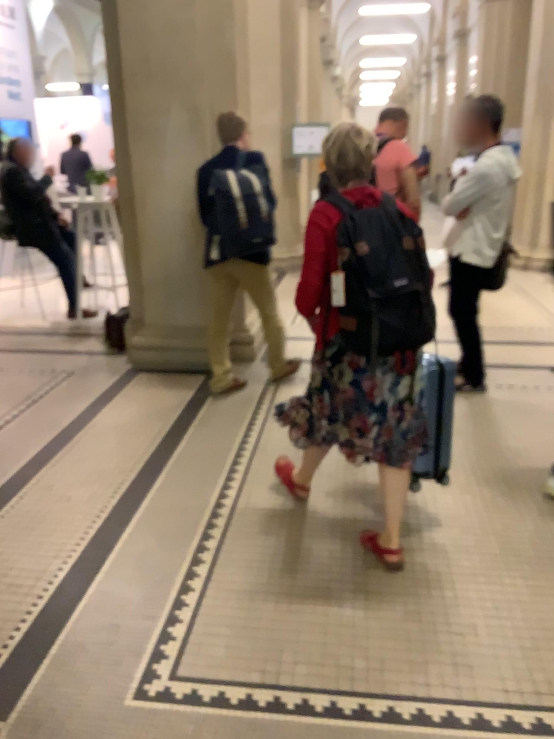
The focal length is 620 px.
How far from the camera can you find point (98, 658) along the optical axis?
1.92 meters

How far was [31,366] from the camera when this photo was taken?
4562mm

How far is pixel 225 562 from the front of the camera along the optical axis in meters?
2.37

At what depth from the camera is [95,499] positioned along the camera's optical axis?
2.81 meters

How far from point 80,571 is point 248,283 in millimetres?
2057

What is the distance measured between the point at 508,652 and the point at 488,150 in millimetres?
2683

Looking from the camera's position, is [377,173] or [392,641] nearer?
[392,641]

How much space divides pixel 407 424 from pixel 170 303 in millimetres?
2630

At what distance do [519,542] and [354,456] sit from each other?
791mm

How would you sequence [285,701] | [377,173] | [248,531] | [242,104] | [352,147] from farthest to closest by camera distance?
1. [242,104]
2. [377,173]
3. [248,531]
4. [352,147]
5. [285,701]

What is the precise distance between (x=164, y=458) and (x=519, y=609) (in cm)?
180

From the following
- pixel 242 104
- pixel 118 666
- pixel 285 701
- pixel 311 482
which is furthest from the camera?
pixel 242 104

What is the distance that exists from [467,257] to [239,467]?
1838 millimetres

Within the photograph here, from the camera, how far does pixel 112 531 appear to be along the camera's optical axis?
2.57 metres

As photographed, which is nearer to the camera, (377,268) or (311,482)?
(377,268)

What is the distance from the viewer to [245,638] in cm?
200

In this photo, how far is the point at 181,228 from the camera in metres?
4.34

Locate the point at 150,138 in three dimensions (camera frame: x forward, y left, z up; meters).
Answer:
(4.14, 0.85, 1.52)

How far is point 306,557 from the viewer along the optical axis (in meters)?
2.40

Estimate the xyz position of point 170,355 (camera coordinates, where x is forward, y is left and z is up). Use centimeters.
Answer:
(455, 79, 9)

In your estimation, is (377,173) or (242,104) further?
(242,104)

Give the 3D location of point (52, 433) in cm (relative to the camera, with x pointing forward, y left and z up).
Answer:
(350, 127, -37)

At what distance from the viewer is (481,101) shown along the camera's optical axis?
3541 mm
